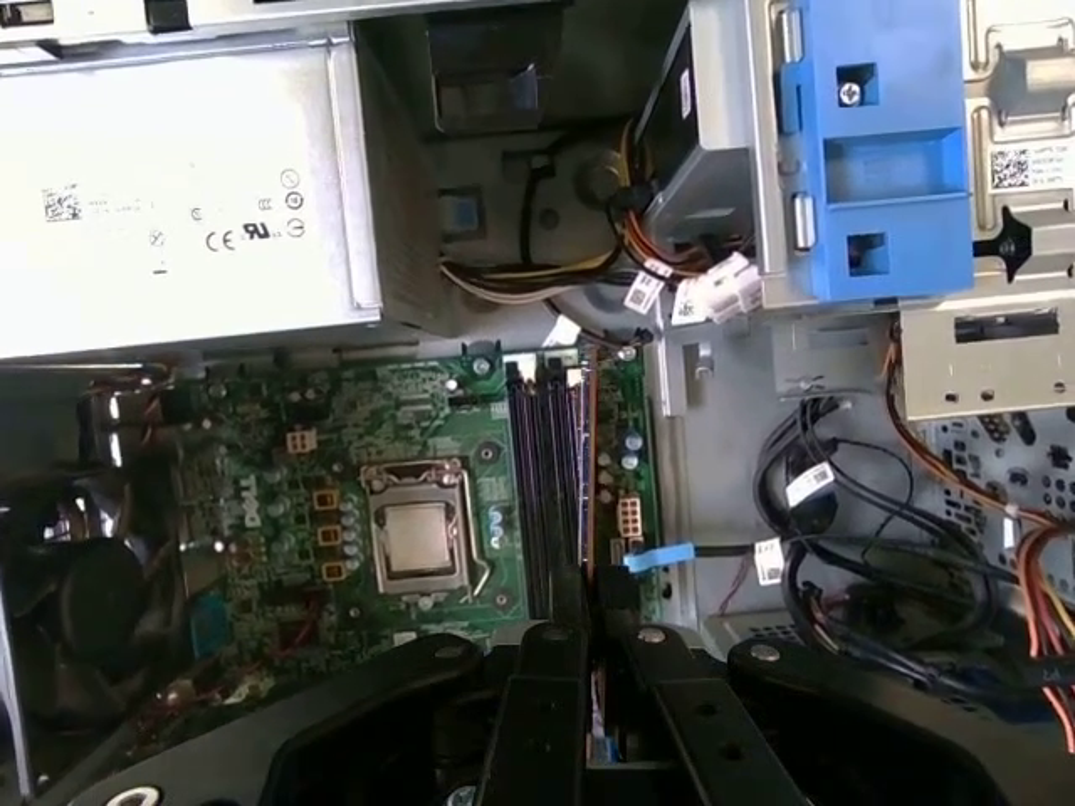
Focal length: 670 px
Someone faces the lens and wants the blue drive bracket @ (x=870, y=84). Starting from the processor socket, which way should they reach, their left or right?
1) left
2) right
1
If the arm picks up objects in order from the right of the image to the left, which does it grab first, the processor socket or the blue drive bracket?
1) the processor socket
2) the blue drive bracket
2
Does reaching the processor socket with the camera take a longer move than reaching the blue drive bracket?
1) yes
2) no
1
